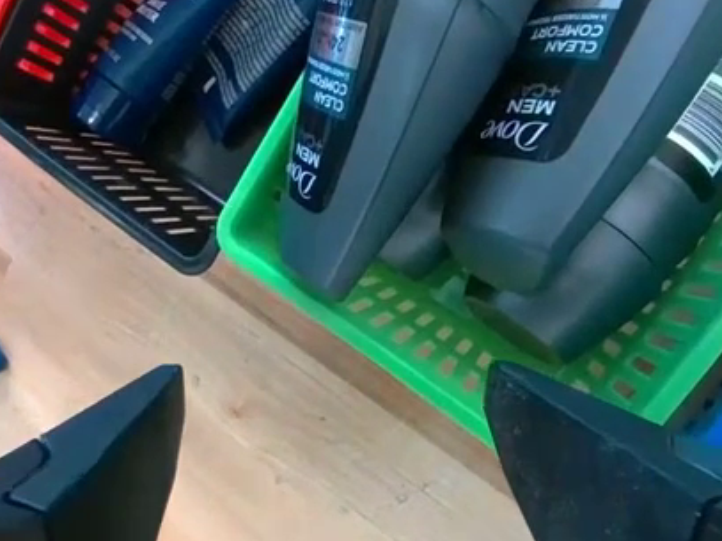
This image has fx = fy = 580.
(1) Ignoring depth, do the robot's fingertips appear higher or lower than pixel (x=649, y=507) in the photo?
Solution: Higher.
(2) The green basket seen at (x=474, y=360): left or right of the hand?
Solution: right
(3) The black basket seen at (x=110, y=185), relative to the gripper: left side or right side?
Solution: left
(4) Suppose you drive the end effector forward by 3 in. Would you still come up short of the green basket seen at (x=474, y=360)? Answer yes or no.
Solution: No.
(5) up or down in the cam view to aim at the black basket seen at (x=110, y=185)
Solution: up
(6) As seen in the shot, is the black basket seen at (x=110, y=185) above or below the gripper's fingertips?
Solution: Above.
